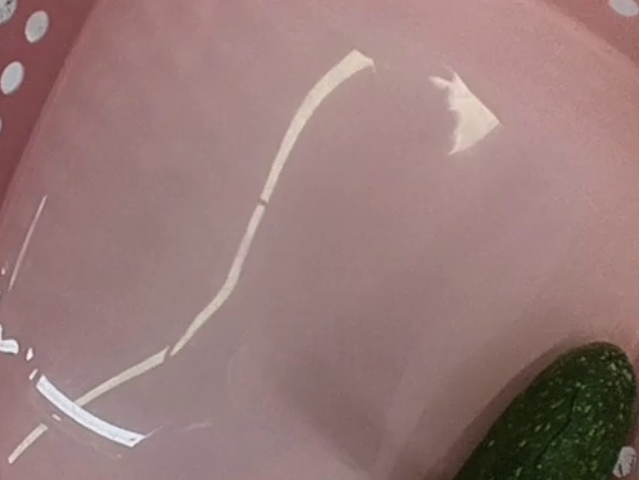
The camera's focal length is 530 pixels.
In this image, is the spot at pixel (x=569, y=287) over 10cm away from the camera? Reply YES or NO.
=> YES
In this image, is the spot at pixel (x=373, y=77) over 30cm away from the camera? Reply YES or NO.
=> NO
In this image, is the spot at pixel (x=60, y=321) over 6cm away from the camera? Reply YES or NO.
=> YES
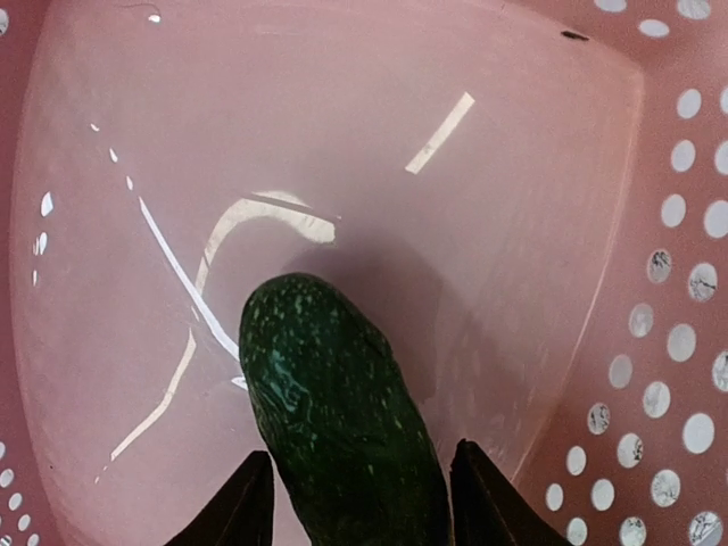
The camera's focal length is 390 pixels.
In this image, is the spot at pixel (x=40, y=462) over 6cm away from the camera? Reply YES or NO.
=> YES
In this image, is the spot at pixel (x=329, y=40) over 13cm away from the camera? Reply YES or NO.
=> NO
In this image, is the spot at pixel (x=462, y=253) over 20cm away from the camera? Reply YES or NO.
=> NO
